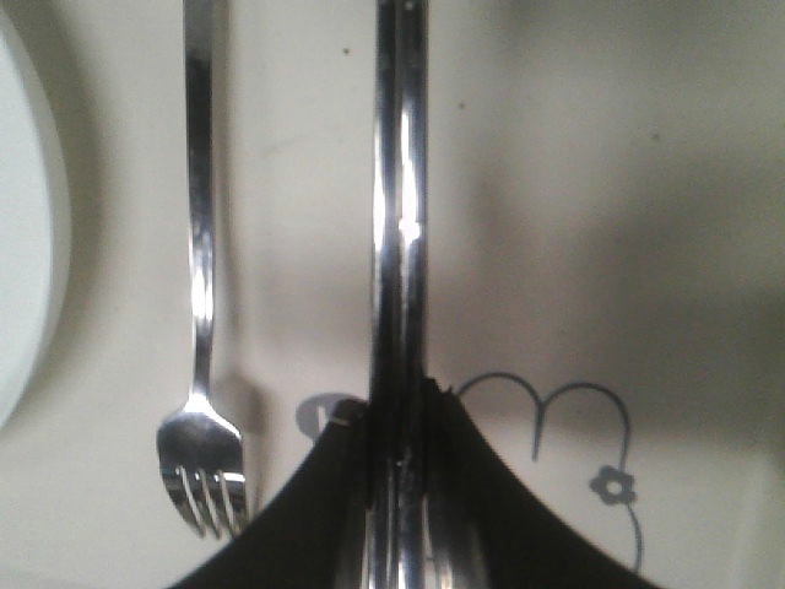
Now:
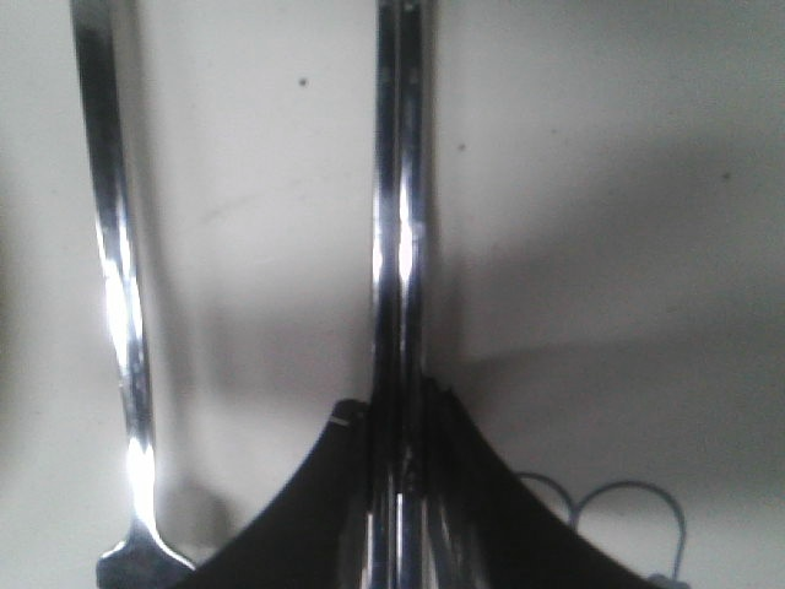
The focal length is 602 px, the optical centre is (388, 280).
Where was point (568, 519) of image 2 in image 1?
[536, 414]
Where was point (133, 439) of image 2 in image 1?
[195, 330]
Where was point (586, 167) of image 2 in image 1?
[557, 124]
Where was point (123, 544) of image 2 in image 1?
[182, 411]
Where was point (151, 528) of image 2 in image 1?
[206, 399]
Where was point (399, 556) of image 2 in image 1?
moved
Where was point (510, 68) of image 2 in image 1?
[502, 47]
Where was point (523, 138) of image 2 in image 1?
[509, 100]
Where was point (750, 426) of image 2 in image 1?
[682, 337]
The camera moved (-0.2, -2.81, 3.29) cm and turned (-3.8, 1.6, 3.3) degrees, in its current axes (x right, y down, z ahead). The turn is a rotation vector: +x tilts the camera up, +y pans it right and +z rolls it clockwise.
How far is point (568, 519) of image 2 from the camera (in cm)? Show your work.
Match in image 1: (536, 414)
Lens distortion: small
Without the rotation = (536, 414) rotated by (3.8, -1.6, -3.3) degrees = (523, 364)
Parallax in y = 364 - 519 = -155 px
Pixels from centre = 364 - 280 = 84 px
Depth = (focal length * move down - pixels from centre * move ahead) / parallax = (602 * (-2.81) - 84 * 3.29) / (-155) = (-1691.62 - 276.36) / (-155) = -1967.98 / (-155) = 12.7 cm
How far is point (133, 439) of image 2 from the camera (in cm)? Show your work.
Match in image 1: (195, 330)
Lens distortion: small
Without the rotation = (195, 330) rotated by (3.8, -1.6, -3.3) degrees = (179, 302)
Parallax in y = 302 - 439 = -137 px
Pixels from centre = 302 - 280 = 22 px
Depth = (focal length * move down - pixels from centre * move ahead) / parallax = (602 * (-2.81) - 22 * 3.29) / (-137) = (-1691.62 - 72.38) / (-137) = -1764 / (-137) = 12.9 cm
